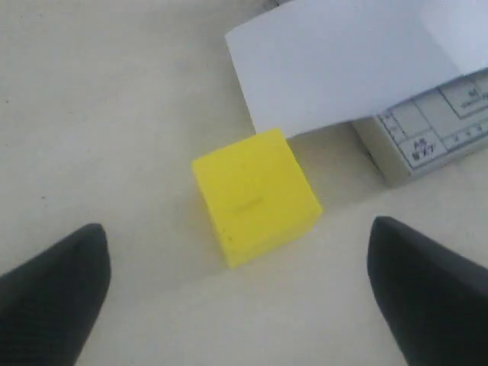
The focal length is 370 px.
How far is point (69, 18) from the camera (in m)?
0.344
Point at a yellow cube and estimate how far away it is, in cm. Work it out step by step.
Pixel: (253, 197)
Edges: (209, 216), (302, 172)
Span in pixels = √((302 - 209)² + (216 - 172)²) = 103 px
Physical span ≈ 6.3 cm
Distance = focal length × physical span / span in pixels = 370 × 6.3 / 103 = 22.6 cm
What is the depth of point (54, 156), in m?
0.290
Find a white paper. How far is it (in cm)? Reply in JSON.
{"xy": [335, 69], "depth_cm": 28.1}
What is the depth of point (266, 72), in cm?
27.8
